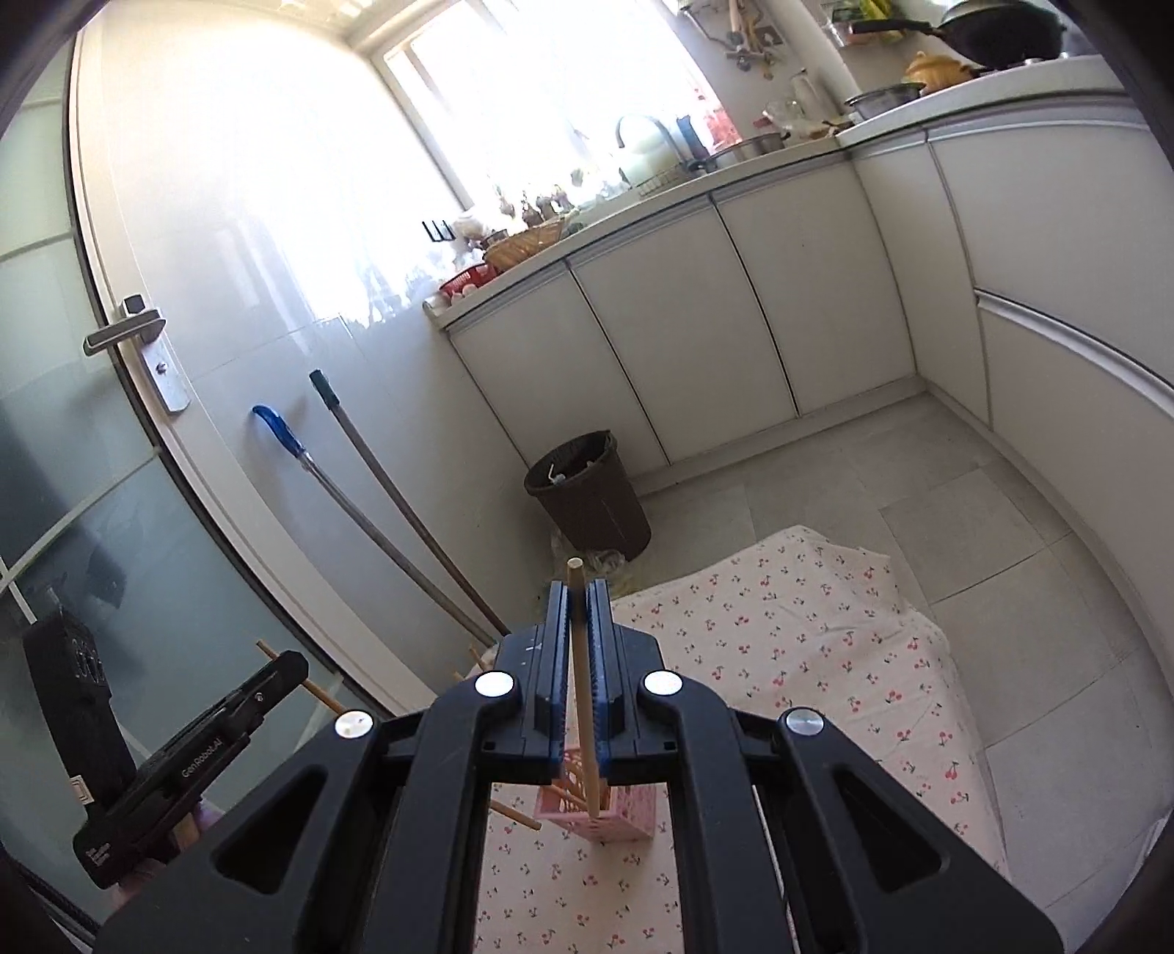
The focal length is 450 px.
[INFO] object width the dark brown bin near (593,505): 8.4 inches.
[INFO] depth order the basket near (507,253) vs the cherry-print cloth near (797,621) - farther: The basket.
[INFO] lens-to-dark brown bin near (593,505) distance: 42.2 inches.
